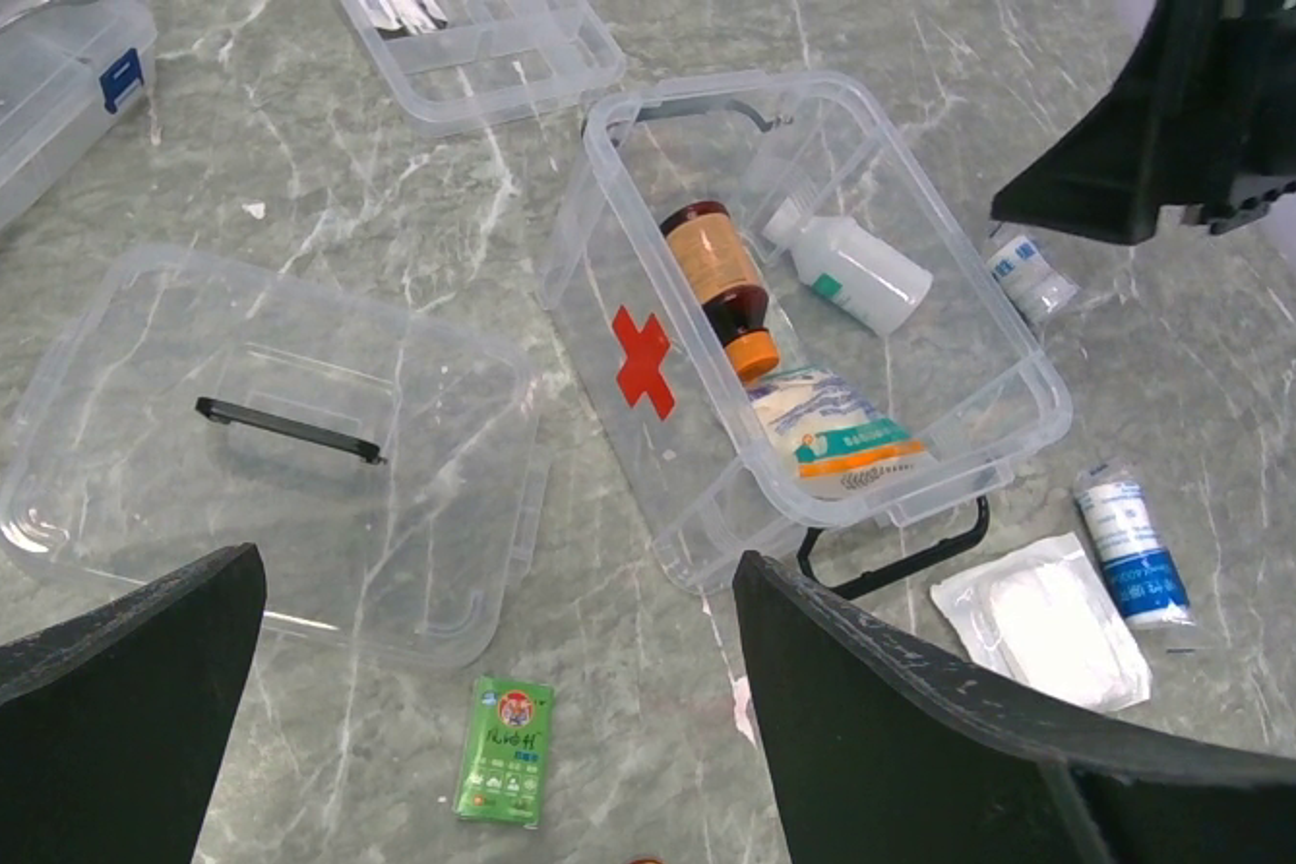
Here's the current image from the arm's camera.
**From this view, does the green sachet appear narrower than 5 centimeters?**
Yes

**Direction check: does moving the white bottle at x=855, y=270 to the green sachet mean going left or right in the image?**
Left

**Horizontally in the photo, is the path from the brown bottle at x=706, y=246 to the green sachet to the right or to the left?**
Left

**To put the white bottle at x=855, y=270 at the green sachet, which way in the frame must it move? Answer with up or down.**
Down

